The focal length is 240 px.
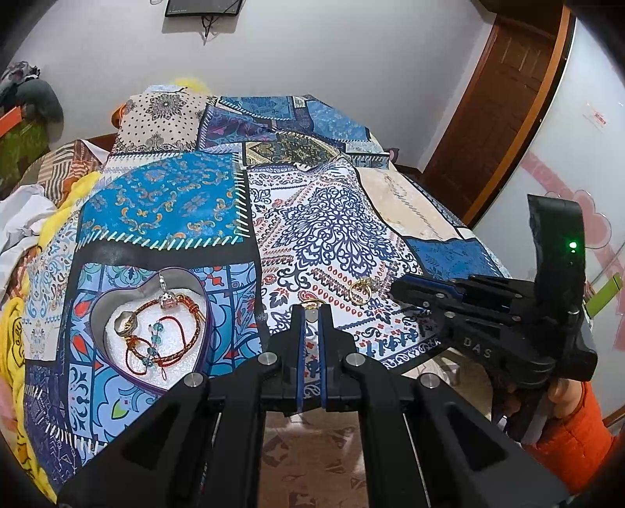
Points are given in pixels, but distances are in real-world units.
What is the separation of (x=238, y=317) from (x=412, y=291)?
141 mm

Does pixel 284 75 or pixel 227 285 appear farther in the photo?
pixel 284 75

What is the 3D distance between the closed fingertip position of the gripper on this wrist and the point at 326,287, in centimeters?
6.2

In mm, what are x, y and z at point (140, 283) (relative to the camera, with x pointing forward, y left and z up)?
(180, 161, -29)

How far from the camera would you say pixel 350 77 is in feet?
4.20

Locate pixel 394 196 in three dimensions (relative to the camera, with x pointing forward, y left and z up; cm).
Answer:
(38.8, -13.9, 9.5)

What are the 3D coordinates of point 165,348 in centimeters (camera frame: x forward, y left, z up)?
(13.3, 10.1, -6.6)

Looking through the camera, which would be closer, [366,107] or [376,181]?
[376,181]

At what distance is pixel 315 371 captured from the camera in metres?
0.14

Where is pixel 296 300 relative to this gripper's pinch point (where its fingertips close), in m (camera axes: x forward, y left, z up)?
(0.046, 0.013, -0.001)

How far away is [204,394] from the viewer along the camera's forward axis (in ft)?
0.20

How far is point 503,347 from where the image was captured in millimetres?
89

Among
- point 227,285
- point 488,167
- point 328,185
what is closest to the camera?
point 227,285

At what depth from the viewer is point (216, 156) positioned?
396 mm

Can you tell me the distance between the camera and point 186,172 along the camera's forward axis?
0.31 metres

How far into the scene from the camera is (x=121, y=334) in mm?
123

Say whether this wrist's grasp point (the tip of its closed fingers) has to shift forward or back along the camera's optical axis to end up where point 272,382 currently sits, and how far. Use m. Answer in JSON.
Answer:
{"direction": "back", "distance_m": 0.059}

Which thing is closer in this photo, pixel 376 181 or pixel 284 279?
pixel 284 279

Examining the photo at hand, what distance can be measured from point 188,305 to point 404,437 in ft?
0.54

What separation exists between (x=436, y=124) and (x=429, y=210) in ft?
6.63

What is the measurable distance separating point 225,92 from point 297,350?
4.993 ft

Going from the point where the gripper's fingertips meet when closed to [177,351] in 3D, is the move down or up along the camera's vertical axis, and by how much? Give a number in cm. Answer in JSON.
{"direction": "down", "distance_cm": 3.3}

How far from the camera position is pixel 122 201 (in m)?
0.22

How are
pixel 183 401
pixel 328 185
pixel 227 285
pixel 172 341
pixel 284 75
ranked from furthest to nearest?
pixel 284 75 → pixel 328 185 → pixel 227 285 → pixel 172 341 → pixel 183 401

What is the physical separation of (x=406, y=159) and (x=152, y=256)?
2294 mm

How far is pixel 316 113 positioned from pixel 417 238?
63.7 cm

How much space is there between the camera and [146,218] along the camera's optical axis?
0.23 meters
